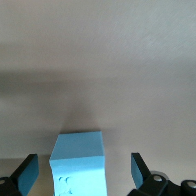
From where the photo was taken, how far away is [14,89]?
20.0 centimetres

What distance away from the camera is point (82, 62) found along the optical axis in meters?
0.195

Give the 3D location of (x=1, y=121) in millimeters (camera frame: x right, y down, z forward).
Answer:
(-130, 31, 210)

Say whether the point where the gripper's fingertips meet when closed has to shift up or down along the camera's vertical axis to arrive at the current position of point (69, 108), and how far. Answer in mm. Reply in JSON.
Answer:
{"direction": "up", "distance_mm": 46}

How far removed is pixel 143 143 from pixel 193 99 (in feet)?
0.303

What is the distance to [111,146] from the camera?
0.227 meters

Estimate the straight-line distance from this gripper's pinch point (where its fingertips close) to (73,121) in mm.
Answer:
61

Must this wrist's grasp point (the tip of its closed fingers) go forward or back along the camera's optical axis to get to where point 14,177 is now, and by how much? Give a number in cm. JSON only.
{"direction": "back", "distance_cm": 5.2}

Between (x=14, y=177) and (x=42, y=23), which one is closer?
(x=14, y=177)

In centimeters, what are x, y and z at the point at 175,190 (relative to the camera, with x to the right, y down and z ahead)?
(4.9, 5.9, 10.0)

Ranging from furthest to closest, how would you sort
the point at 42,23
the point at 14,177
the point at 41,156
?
the point at 41,156
the point at 42,23
the point at 14,177

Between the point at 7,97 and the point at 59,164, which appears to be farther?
the point at 7,97

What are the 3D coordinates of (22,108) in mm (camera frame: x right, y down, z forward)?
(-100, 14, 206)

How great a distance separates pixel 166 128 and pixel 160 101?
0.042 m

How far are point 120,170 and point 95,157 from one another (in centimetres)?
10.0

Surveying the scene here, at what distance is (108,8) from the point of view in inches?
7.15

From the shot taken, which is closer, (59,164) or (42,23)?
(59,164)

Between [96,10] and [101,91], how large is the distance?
3.77 inches

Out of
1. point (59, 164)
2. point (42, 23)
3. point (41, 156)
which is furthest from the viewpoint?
point (41, 156)

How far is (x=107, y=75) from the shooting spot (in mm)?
201

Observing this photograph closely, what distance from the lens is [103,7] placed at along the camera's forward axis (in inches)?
7.13

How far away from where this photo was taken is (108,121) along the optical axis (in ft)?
0.709

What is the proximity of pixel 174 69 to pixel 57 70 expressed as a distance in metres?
0.149

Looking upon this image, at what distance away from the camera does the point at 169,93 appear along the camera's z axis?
21.2 centimetres

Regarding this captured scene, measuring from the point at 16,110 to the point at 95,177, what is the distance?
0.132 meters

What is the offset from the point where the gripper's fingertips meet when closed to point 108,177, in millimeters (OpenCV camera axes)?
(30, 61, 77)

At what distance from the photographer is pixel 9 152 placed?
22.2 centimetres
